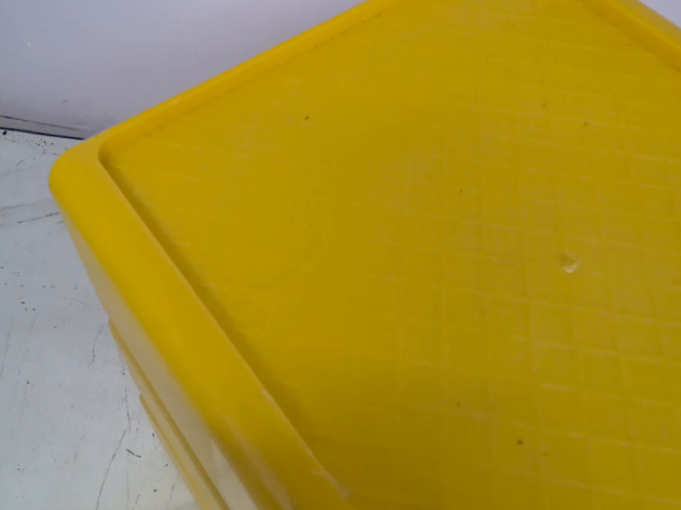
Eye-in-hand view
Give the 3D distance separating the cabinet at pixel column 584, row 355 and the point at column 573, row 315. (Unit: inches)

0.4 in

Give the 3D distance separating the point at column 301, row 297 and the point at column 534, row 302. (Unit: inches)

2.2 in

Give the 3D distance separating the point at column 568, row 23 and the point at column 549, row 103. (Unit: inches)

1.4 in

